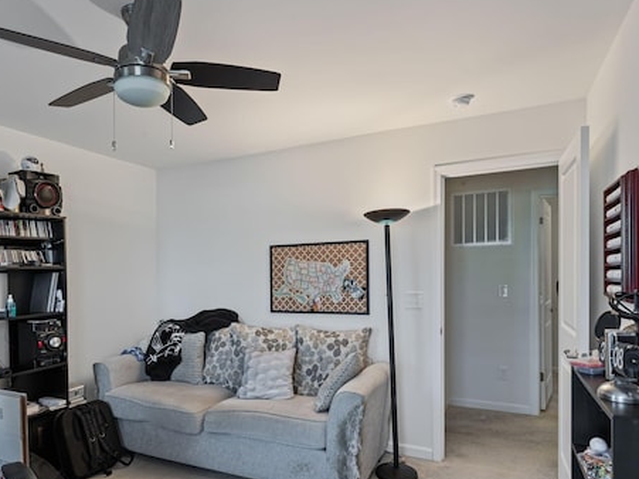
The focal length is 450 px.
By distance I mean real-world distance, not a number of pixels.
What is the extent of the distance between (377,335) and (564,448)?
4.44 ft

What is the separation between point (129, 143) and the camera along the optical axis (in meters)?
3.56

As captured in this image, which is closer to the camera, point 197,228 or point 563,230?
point 563,230

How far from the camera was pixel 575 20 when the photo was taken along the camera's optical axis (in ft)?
6.66

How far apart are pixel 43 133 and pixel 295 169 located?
76.1 inches

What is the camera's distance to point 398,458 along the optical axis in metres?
3.10

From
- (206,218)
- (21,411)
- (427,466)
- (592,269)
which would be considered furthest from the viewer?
(206,218)

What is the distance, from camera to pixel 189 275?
4223 mm

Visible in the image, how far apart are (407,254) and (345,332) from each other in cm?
75

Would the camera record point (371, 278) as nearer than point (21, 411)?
No

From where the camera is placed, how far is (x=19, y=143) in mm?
3201

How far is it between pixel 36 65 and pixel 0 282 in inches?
64.4

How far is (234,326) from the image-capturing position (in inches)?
144

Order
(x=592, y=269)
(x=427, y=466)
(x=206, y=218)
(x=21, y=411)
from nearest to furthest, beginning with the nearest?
(x=21, y=411), (x=592, y=269), (x=427, y=466), (x=206, y=218)

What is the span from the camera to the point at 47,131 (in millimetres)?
3199

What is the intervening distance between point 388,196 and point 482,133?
77 cm

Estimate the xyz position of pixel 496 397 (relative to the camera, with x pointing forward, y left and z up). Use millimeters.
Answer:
(4268, -1675, -1506)

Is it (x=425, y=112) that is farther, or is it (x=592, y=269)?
(x=425, y=112)

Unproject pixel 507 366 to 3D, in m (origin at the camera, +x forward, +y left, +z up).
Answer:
(4.23, -1.76, -1.20)

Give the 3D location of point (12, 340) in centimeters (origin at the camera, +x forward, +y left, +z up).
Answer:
(297, 213, -70)

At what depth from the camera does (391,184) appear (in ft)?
11.4

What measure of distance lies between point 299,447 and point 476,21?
2397mm

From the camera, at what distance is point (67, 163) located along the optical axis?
3545mm
